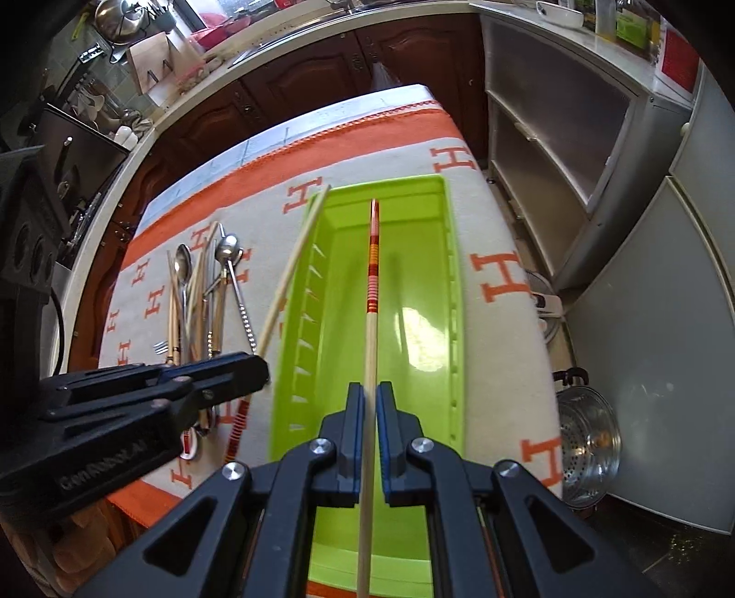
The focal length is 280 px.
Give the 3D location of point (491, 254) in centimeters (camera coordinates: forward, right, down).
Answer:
(20.8, 9.9, -5.0)

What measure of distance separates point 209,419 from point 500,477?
248 millimetres

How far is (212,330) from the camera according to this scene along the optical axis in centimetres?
26.2

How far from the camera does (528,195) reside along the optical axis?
709mm

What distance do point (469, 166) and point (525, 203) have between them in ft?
2.198

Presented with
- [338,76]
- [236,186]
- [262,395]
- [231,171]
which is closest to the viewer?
[262,395]

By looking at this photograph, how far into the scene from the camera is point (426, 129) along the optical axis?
0.931ft

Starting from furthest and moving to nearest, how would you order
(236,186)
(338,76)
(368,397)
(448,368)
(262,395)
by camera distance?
(338,76) > (236,186) > (262,395) > (448,368) > (368,397)

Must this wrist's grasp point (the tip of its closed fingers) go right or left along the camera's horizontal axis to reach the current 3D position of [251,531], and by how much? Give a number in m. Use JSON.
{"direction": "left", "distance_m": 0.034}

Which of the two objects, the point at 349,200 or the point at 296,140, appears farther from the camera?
the point at 296,140

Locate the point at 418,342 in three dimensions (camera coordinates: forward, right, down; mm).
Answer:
(199, 36, 19)

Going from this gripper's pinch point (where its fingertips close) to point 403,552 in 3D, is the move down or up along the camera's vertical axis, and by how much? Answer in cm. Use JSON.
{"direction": "down", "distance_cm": 13.0}

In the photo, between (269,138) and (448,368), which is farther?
(269,138)

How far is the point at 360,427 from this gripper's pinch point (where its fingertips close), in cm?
3.7

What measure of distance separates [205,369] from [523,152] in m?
0.896

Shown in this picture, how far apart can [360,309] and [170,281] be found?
0.966 ft

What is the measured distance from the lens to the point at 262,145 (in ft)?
1.276

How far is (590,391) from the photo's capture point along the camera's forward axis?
469 mm

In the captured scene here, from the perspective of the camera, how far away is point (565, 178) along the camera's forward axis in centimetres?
43.9

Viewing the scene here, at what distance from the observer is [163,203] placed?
1.477 feet

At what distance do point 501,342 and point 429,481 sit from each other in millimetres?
141

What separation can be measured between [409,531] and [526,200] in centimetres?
90.6

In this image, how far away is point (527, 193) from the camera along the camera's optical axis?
2.332ft

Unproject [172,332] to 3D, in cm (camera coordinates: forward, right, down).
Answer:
(26.6, -22.6, 1.9)

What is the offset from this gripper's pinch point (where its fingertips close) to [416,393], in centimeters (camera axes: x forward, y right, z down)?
(5.8, 3.2, 1.6)

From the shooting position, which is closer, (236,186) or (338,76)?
(236,186)

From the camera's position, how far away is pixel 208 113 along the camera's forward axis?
61.1 centimetres
